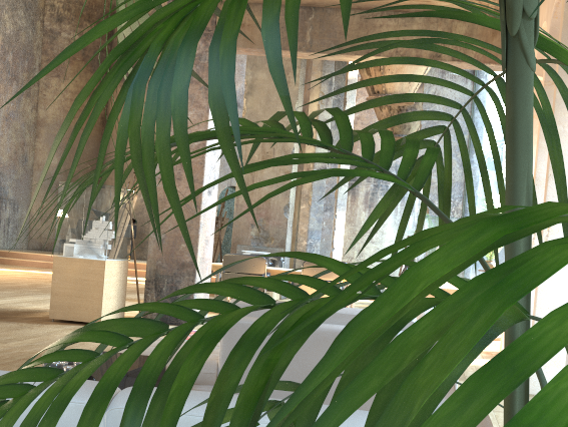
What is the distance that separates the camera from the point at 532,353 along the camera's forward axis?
315mm

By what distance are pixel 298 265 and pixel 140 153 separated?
16.0 meters

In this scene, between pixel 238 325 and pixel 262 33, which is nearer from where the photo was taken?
pixel 262 33

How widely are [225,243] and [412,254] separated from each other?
81.2 feet

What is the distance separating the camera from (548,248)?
36 cm

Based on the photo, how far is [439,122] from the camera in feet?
54.3

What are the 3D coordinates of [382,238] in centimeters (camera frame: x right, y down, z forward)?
(265, 67, 2359)

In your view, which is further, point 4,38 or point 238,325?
point 4,38

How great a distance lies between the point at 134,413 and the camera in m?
0.49

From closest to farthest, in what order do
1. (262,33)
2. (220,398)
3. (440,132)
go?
(220,398) → (262,33) → (440,132)

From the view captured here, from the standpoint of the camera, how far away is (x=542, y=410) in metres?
0.28

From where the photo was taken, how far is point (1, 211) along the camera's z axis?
23.9 meters

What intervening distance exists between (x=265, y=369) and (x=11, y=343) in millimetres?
7747

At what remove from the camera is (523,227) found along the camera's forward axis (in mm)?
378

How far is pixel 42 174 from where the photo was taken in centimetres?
71

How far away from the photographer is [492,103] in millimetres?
45128

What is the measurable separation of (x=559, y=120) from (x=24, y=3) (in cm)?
2015

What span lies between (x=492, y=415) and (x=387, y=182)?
1789cm

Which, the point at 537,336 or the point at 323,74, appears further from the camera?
the point at 323,74

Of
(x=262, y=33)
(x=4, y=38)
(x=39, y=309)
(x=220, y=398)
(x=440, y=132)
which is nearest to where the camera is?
(x=220, y=398)

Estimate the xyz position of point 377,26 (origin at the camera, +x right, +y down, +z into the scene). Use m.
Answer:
(1.09, -2.15, 10.33)

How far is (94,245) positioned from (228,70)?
2428 cm

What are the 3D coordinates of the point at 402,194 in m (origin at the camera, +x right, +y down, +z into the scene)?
(0.18, -0.03, 1.37)
